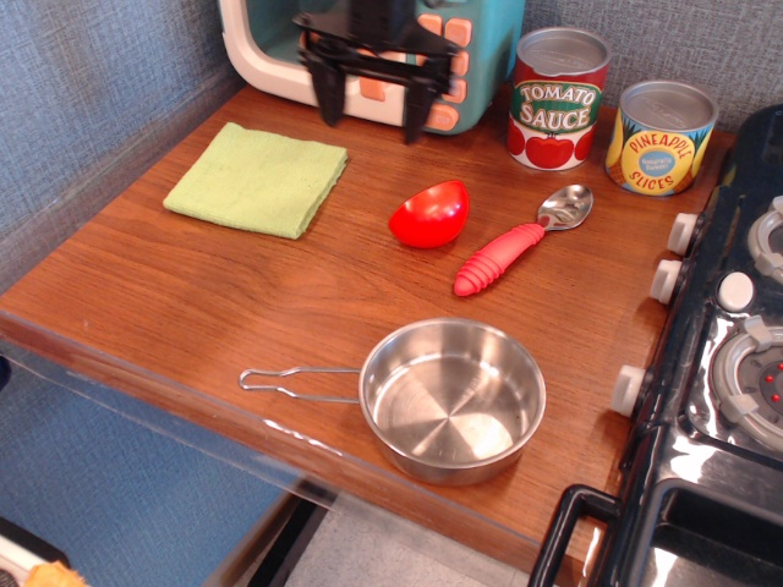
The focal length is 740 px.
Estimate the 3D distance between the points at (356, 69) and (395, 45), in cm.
3.5
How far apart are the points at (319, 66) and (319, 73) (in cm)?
0.5
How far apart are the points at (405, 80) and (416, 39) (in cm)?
2.5
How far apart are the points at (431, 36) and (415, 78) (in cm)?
2.8
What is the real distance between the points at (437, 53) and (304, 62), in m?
0.09
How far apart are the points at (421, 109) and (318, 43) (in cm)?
7.5
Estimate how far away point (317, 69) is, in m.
0.46
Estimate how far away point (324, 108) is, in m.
0.48
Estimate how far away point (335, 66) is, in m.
0.46
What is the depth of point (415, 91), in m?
0.44
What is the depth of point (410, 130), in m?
0.47
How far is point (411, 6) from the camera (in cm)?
44.8
